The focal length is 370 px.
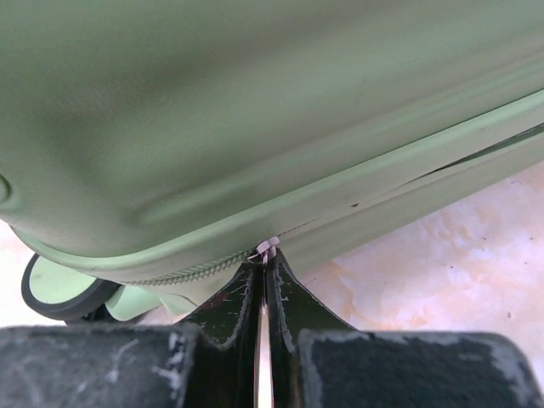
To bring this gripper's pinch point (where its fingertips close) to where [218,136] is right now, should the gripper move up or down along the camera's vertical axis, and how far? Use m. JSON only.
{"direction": "up", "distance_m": 0.038}

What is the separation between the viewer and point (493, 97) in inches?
4.76

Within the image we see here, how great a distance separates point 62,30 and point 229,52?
3.0 centimetres

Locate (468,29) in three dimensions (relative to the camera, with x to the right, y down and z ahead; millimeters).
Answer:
(50, -45, 93)

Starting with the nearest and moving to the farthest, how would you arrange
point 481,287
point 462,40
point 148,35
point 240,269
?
point 148,35 → point 462,40 → point 240,269 → point 481,287

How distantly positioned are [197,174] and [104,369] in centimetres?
6.8

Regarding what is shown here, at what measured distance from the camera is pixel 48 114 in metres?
0.071

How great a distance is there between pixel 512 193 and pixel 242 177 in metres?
0.224

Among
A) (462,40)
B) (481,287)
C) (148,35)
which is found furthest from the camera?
(481,287)

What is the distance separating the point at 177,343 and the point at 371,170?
97mm

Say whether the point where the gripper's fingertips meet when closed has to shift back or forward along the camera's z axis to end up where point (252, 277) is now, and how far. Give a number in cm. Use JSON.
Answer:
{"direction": "back", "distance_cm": 3.9}

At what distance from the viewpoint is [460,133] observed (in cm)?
12.3

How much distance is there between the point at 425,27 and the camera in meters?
0.088

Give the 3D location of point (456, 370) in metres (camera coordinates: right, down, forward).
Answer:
(0.016, 0.014, 0.031)

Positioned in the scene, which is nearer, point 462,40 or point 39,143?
point 39,143

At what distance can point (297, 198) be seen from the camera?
0.114 meters

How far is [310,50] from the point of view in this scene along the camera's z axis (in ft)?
0.267

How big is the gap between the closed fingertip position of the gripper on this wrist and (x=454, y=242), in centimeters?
14.7

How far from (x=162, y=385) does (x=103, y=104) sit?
61 mm

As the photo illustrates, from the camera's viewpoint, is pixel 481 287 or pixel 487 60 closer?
pixel 487 60

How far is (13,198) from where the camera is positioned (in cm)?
8.2

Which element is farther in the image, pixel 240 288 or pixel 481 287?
pixel 481 287

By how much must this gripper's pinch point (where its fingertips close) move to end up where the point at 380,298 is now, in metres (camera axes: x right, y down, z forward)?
(0.069, 0.036, 0.074)

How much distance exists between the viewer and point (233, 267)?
0.451ft

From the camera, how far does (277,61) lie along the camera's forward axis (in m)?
0.081

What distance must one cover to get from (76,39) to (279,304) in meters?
0.069

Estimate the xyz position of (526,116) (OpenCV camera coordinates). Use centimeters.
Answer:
(9.3, -3.2, 13.2)
